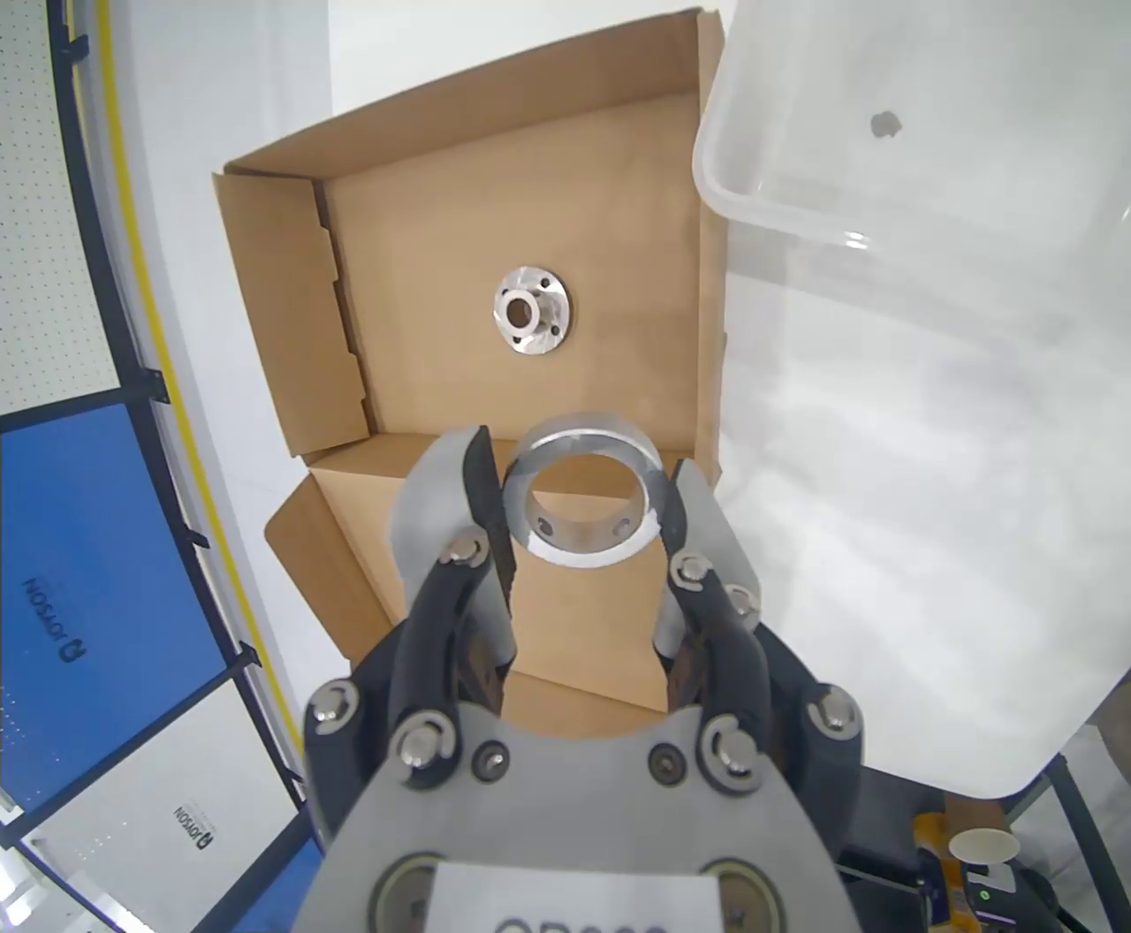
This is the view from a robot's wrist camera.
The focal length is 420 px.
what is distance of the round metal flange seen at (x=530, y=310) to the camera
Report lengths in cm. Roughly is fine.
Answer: around 29 cm
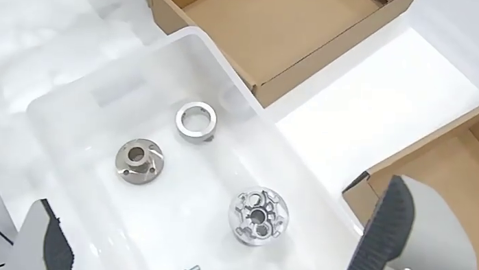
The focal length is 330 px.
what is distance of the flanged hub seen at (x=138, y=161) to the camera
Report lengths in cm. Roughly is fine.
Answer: around 37 cm
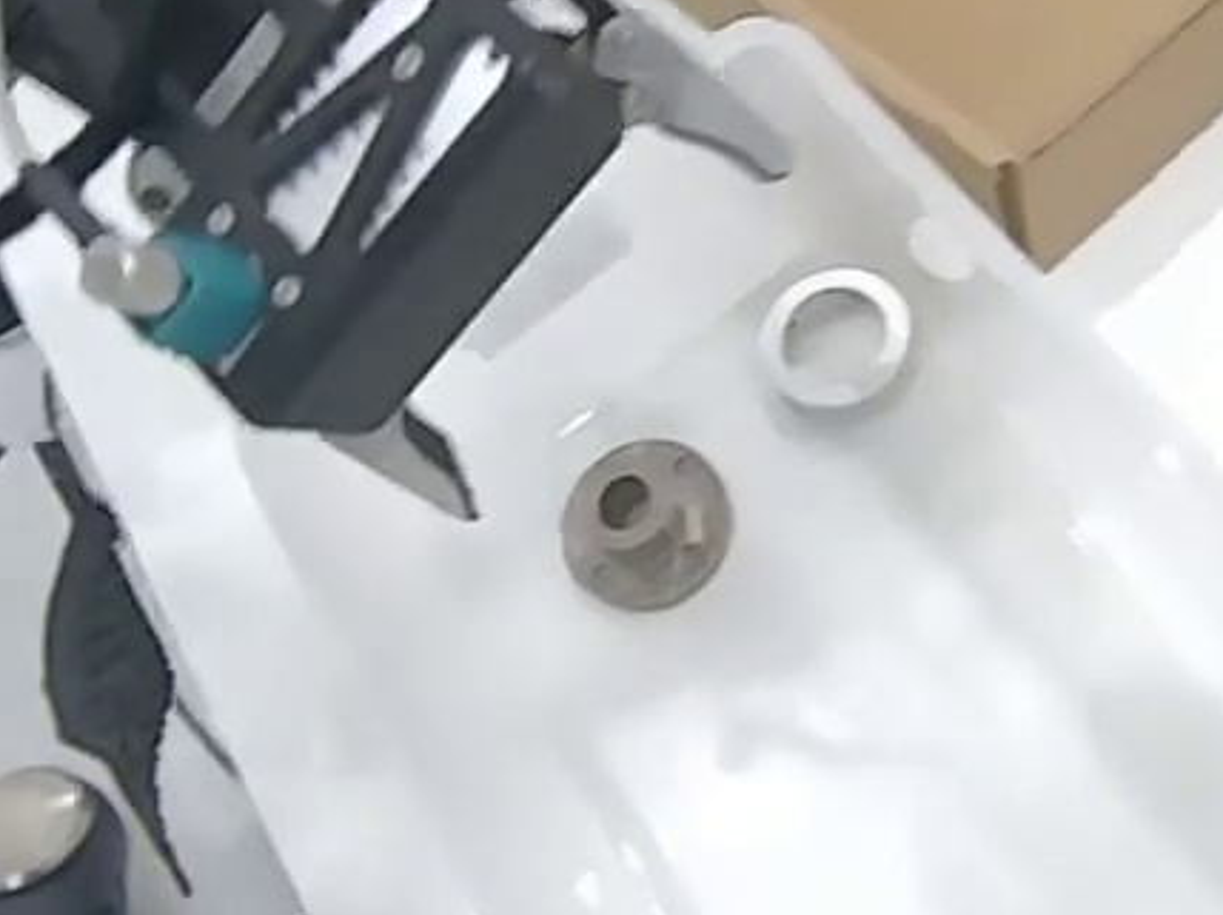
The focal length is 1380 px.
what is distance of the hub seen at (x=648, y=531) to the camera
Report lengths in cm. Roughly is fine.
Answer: around 41 cm
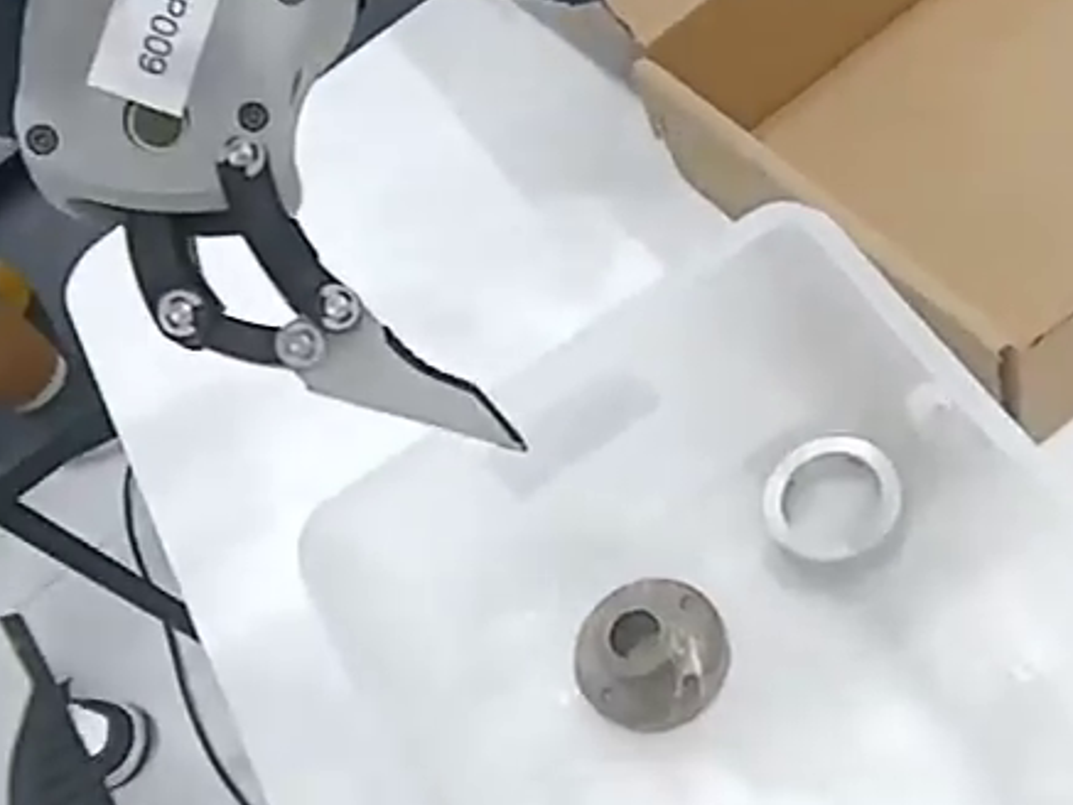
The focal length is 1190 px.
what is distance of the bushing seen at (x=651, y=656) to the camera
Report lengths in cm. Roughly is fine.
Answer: around 41 cm
